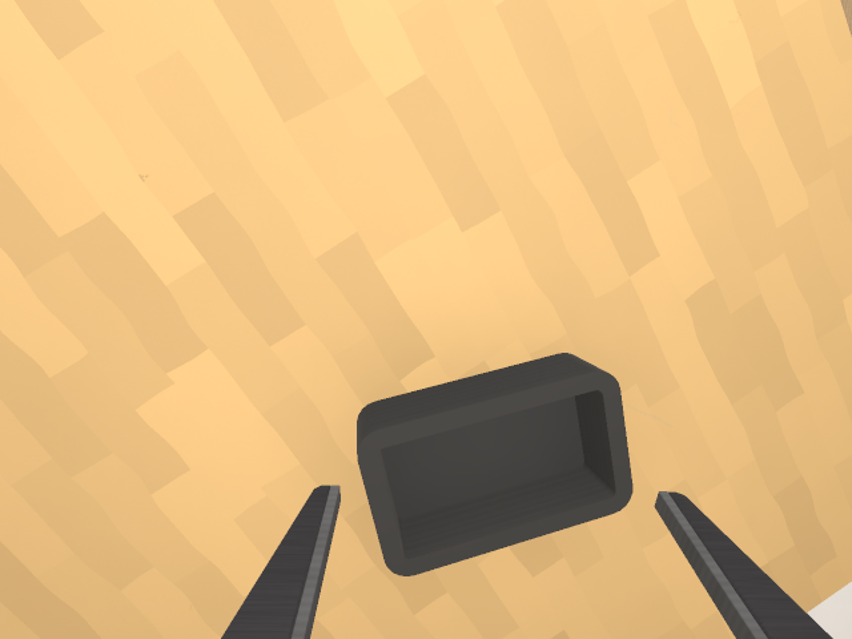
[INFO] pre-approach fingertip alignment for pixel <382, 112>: 33 millimeters to the left / 93 millimeters up
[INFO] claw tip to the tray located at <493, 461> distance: 57 millimeters
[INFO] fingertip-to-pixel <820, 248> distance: 174 millimeters
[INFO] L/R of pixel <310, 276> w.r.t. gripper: left
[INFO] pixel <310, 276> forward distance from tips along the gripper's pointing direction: 57 millimeters
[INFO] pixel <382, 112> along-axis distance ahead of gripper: 73 millimeters
